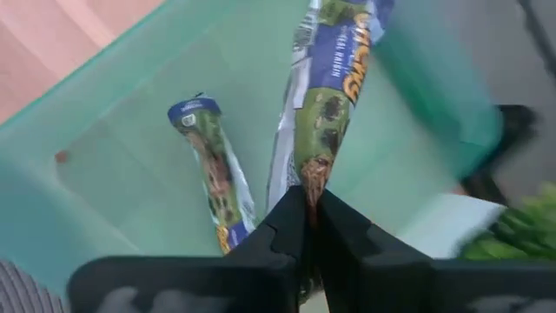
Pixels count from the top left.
the surface at (498, 21) depth ... 27.1cm
the surface at (204, 22) camera distance ... 19.7cm
depth reading for the surface at (456, 154) ... 20.6cm
